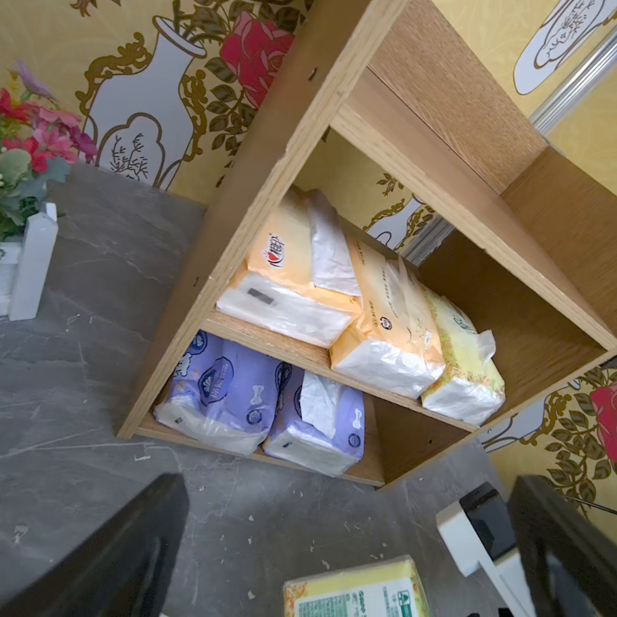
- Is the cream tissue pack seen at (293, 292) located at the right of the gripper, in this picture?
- No
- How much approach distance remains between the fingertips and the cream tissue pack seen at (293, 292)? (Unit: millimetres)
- 148 millimeters
